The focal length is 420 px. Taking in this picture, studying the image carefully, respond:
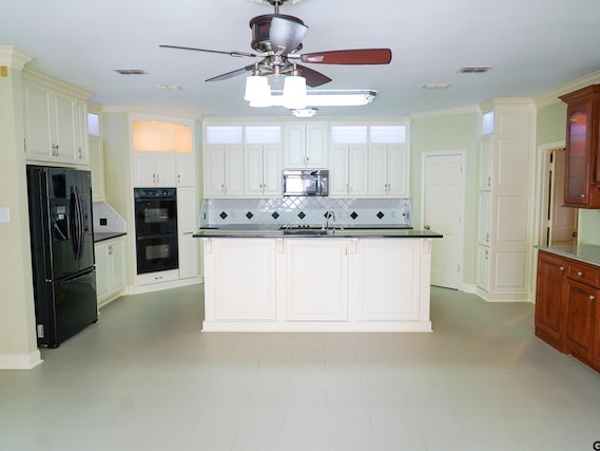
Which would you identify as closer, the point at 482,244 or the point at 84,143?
the point at 84,143

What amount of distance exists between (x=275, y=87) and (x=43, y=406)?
11.8ft

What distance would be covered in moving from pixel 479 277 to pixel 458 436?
3.68m

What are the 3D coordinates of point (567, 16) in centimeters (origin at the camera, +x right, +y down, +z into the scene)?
(175, -136, 269)

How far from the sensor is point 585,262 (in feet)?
11.1

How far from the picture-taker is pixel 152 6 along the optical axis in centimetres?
259

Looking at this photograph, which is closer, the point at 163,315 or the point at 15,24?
the point at 15,24

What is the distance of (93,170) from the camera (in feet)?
18.0

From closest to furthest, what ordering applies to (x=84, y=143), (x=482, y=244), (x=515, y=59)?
(x=515, y=59) < (x=84, y=143) < (x=482, y=244)

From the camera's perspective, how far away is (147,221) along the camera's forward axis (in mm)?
5969

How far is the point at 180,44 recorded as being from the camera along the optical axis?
3300 mm

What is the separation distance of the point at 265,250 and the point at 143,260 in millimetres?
2492

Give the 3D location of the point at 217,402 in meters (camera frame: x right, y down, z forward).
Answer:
(-0.58, 1.25, 2.95)

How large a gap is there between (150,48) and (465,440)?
3.58 meters

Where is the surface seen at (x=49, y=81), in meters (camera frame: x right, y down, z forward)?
(-2.43, -1.39, 4.07)

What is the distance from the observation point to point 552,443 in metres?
2.45

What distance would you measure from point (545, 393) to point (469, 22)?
2.70 metres

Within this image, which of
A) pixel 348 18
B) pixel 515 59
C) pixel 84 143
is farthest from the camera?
pixel 84 143

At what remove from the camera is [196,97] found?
5201 millimetres

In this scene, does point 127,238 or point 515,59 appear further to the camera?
point 127,238

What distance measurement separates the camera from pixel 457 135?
5.97 m

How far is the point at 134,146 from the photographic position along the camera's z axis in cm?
601

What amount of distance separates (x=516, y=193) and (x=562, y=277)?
190cm
